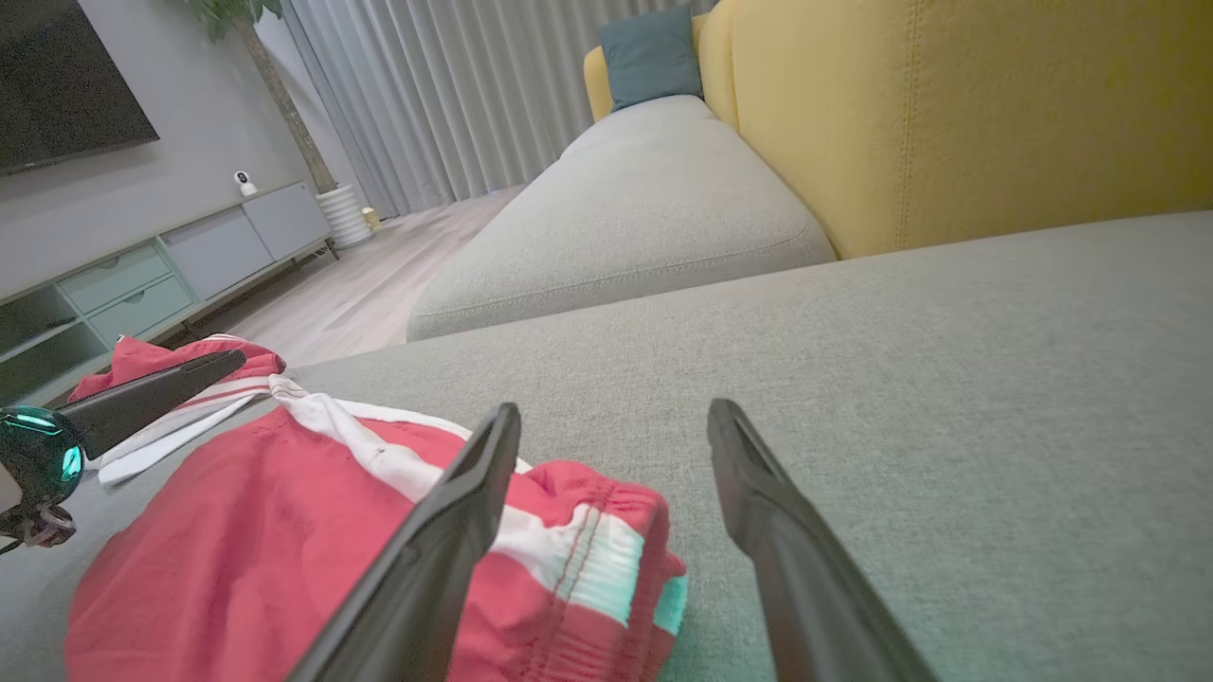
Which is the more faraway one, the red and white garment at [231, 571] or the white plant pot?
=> white plant pot
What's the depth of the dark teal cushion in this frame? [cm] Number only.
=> 227.6
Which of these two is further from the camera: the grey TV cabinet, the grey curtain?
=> grey curtain
